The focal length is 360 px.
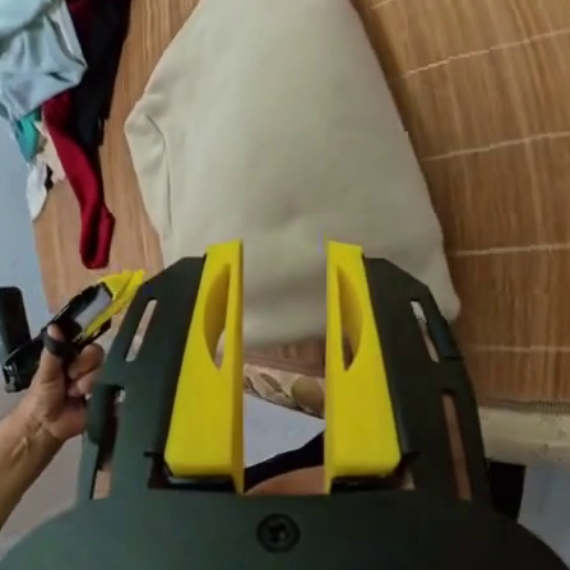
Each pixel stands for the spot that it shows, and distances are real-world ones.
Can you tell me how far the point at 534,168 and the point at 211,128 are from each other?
296 millimetres

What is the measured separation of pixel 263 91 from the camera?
0.892 ft

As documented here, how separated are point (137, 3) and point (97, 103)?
24.9cm

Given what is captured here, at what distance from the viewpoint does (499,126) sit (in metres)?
0.227

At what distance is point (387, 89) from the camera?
259 millimetres

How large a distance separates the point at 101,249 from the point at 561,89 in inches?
35.69

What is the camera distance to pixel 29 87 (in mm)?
660

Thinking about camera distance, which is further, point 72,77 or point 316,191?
point 72,77

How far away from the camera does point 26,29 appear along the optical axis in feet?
1.764

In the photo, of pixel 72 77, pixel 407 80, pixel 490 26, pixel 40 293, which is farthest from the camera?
pixel 40 293

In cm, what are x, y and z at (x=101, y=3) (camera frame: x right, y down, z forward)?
(-39.5, -59.0, 55.2)

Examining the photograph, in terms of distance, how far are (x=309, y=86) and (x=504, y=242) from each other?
194 millimetres

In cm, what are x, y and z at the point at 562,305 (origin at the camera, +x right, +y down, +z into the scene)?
(20.7, 1.8, 21.8)

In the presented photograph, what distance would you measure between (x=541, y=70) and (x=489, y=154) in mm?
79

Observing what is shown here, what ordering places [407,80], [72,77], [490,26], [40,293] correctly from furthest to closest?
[40,293] → [72,77] → [407,80] → [490,26]

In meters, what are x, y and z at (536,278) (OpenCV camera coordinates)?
(0.189, -0.003, 0.230)

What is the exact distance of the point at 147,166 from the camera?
45.6 cm

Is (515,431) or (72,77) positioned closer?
(515,431)

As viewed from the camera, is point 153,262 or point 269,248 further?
point 153,262

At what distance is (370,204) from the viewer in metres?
0.251

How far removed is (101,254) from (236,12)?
27.32 inches

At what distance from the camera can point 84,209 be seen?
32.17 inches

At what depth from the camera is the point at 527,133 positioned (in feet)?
0.703
